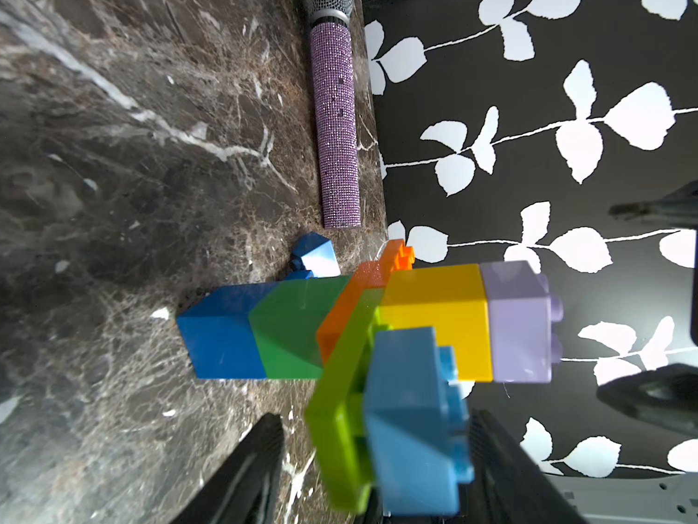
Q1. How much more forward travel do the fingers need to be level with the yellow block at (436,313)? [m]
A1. 0.026

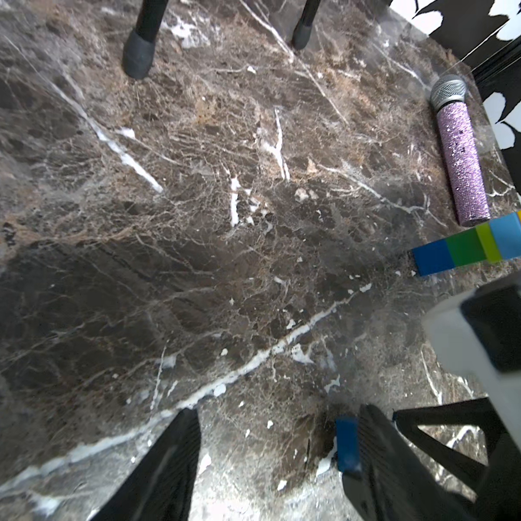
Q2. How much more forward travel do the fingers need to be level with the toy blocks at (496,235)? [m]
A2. 0.151

